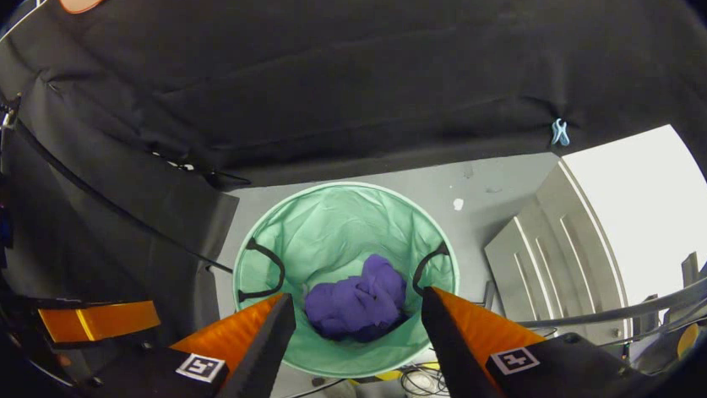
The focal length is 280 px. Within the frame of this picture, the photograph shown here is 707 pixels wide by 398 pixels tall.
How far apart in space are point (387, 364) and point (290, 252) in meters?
0.347

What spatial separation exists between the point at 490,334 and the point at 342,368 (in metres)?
0.367

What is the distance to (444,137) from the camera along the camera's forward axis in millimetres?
1021

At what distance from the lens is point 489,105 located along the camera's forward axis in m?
0.837

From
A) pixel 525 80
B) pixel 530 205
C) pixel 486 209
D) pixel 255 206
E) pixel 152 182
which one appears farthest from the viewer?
pixel 255 206

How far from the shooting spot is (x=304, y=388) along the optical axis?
68.3 centimetres

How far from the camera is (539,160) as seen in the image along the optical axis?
107.9 centimetres

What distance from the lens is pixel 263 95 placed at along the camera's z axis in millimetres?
727

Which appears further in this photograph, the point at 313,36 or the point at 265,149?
the point at 265,149

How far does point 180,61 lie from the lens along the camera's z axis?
528 millimetres

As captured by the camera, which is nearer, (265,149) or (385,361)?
(385,361)

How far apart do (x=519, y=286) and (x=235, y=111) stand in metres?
1.030

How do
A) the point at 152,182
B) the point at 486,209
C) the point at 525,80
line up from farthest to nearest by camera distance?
the point at 486,209 → the point at 152,182 → the point at 525,80

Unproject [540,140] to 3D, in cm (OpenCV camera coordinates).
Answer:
(85.3, -28.7, 99.8)

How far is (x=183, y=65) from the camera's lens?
546 mm

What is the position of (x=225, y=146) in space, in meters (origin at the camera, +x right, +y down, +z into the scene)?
(-0.487, -0.222, 0.937)

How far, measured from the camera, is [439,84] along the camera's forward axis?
0.739 meters

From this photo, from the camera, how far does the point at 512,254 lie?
0.636 meters

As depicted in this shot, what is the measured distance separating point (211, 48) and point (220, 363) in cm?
73.8

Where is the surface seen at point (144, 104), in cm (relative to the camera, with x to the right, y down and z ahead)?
(-68.7, -34.0, 63.9)

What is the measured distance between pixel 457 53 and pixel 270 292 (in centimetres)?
82.1

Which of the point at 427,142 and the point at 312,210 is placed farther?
the point at 427,142

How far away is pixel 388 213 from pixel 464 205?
623 millimetres
